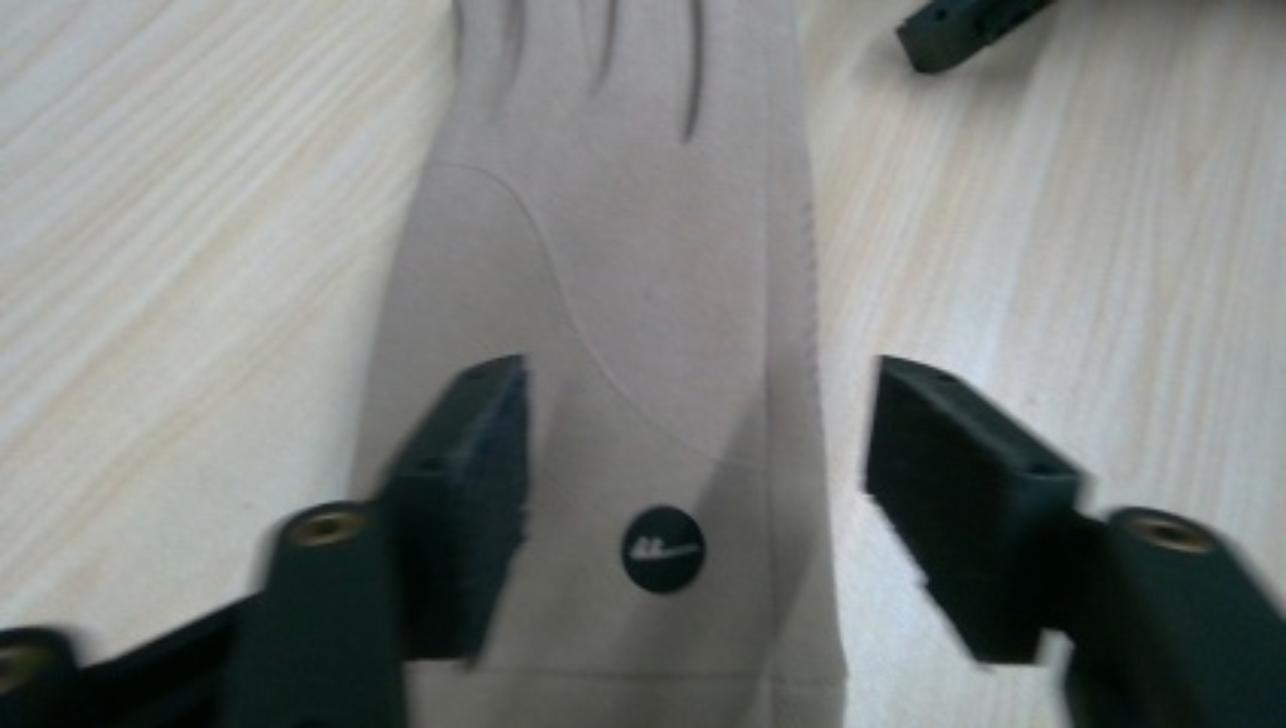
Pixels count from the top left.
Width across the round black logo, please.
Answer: approx. 0.7 inches
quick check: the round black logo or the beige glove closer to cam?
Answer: the round black logo
